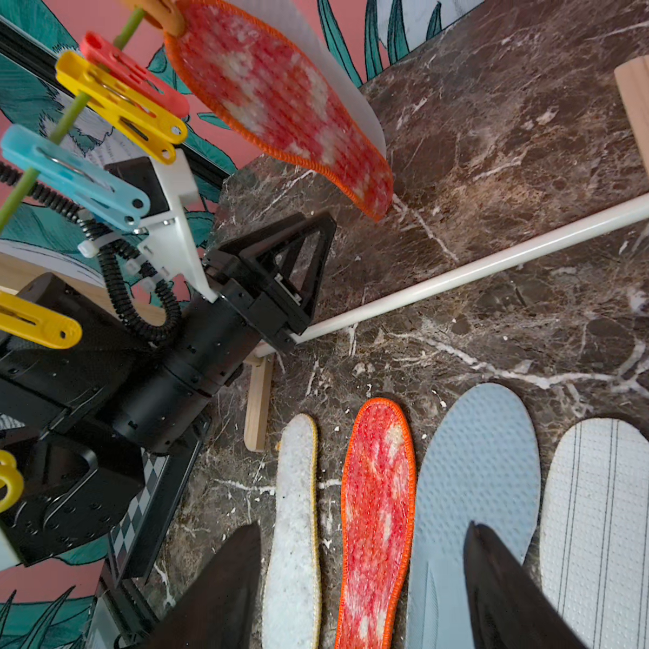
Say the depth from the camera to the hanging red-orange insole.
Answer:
10.0 inches
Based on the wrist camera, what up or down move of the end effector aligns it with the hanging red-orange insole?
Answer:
Up 4.2 inches
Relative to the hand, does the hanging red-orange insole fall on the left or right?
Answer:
Left
